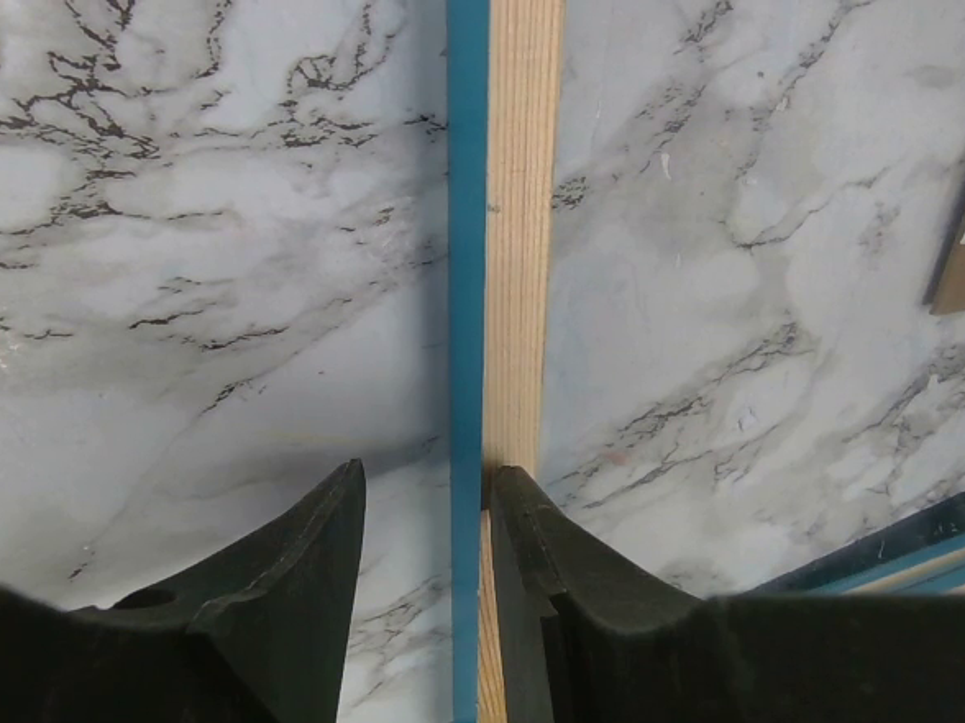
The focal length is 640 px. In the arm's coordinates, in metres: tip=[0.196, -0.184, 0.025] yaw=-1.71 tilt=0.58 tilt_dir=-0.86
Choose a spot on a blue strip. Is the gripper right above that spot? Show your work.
Blue strip: pixel (460, 233)
Spot straight below the gripper: (409, 451)
Gap right in the picture: about 0.011 m
Gap up in the picture: about 0.054 m
Picture right, in the arm's axes = (cos(yaw), sin(yaw)) = (cos(-1.71), sin(-1.71)) = (-0.139, -0.990)
Picture up, in the arm's axes = (-sin(yaw), cos(yaw)) = (0.990, -0.139)
Move = gap right * picture right + gap up * picture up = 0.011 * (-0.139, -0.990) + 0.054 * (0.990, -0.139) = (0.052, -0.018) m
New position = tip + move = (0.196, -0.184) + (0.052, -0.018) = (0.248, -0.202) m
Distance to move = sqrt(0.052^2 + (-0.018)^2) = 0.055 m
Lined up (within 0.02 m)? 0.055 >= 0.02, so no
